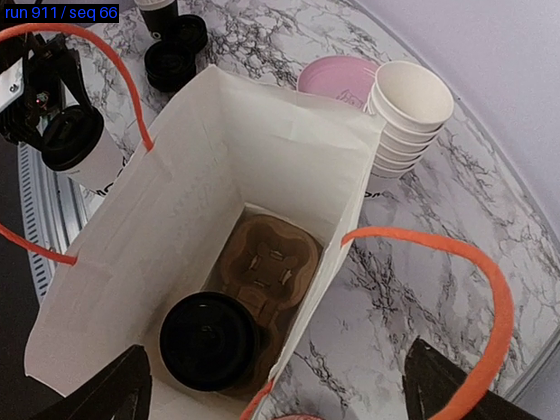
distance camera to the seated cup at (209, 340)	0.233 m
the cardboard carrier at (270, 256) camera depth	0.382 m
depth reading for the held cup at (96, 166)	0.315 m
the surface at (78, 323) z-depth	0.147 m
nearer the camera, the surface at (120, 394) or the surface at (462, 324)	The surface at (120, 394)
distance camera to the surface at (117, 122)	0.479 m
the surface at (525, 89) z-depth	0.411 m
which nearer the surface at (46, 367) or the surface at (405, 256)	The surface at (46, 367)
